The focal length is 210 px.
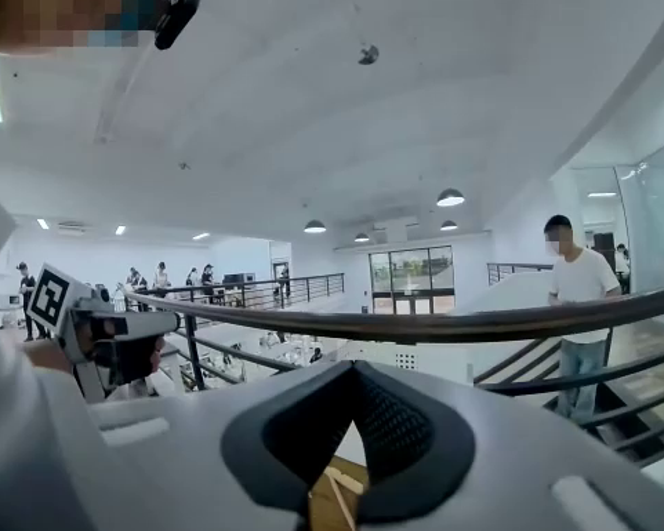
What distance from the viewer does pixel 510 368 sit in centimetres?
147.2

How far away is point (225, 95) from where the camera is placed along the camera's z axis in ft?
7.64

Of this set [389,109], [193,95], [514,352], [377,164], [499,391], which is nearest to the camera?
[499,391]

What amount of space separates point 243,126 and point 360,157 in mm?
2434

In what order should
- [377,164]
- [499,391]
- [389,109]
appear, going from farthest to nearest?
[377,164] → [389,109] → [499,391]

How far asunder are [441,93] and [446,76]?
32.8 centimetres

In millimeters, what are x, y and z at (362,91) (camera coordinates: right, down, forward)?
(380, -2534, 2466)

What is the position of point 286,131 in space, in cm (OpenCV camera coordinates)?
(-86.1, -237.2, 332.8)

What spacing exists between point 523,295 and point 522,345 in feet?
1.59

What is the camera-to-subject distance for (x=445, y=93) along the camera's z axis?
2.29 m

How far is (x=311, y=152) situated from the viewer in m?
3.98

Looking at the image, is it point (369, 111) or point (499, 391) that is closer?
point (499, 391)

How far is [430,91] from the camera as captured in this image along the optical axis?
2317 mm

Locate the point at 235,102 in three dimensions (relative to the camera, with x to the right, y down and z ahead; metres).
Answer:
(-1.494, -2.371, 2.497)

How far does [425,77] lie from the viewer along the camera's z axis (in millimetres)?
2083

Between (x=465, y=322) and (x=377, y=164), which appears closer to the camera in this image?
(x=465, y=322)

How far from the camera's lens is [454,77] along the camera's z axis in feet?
6.47

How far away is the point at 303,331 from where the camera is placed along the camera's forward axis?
75.2cm

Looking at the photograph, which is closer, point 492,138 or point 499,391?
point 499,391

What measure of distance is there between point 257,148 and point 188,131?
130.9cm

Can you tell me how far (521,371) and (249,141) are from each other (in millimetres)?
5160

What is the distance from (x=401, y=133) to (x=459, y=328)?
4.00 meters

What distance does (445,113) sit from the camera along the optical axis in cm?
270.8
